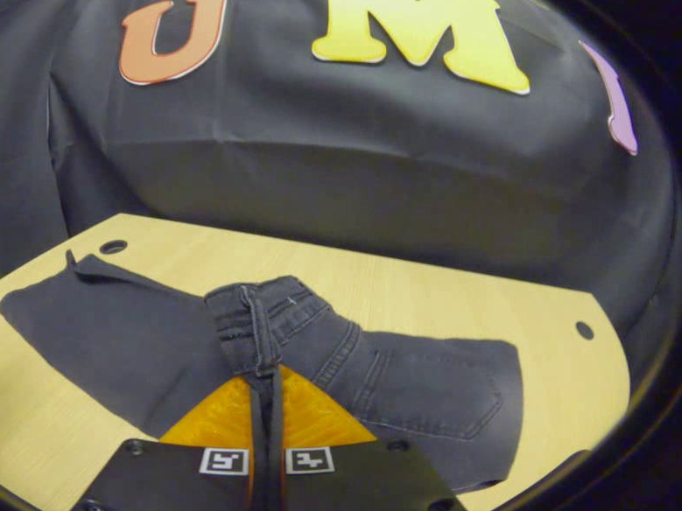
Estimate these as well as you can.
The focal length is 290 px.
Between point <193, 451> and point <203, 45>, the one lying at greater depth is point <203, 45>.
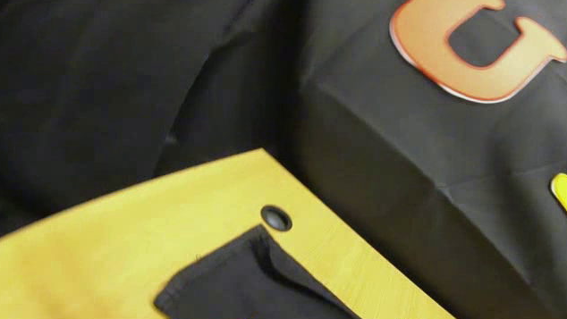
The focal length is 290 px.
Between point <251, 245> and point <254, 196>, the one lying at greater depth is point <254, 196>.
